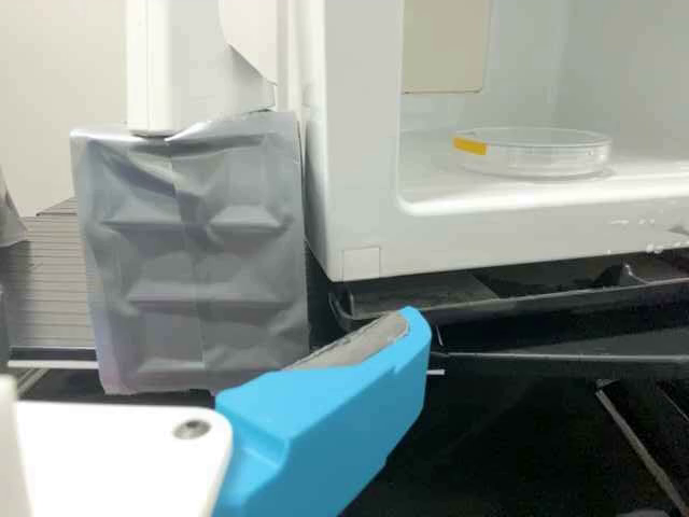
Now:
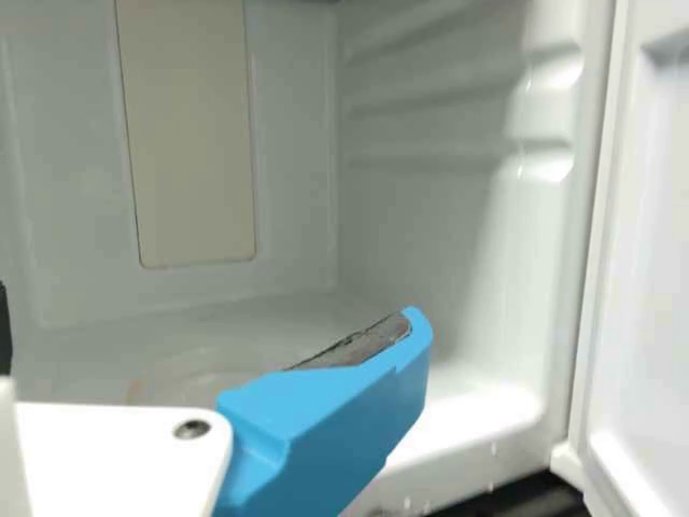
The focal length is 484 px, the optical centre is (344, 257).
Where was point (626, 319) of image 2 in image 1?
out of view
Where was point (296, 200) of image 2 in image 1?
[529, 32]
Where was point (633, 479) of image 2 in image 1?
out of view
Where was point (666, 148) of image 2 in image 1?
out of view
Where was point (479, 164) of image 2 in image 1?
out of view
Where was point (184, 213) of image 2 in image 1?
[430, 41]
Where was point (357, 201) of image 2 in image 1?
[596, 29]
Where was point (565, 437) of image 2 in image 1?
out of view
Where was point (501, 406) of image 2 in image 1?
out of view
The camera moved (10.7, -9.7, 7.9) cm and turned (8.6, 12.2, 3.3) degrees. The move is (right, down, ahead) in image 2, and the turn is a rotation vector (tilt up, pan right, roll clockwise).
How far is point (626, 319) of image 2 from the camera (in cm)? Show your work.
In image 1: out of view, so can't triangulate
Depth ≈ 21.9 cm
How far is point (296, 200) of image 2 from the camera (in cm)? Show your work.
In image 1: (529, 32)
Lens distortion: small
With the camera's turn undone = (529, 32) rotated by (-8.6, -12.2, -3.3) degrees = (402, 118)
Disparity in x = 402 - 296 = 106 px
Pixels from centre = 402 - 344 = 58 px
Depth = (focal length * move right - pixels from centre * move ahead) / disparity = (484 * 10.7 - 58 * 7.9) / 106 = (5178.8 - 458.2) / 106 = 4720.6 / 106 = 44.5 cm
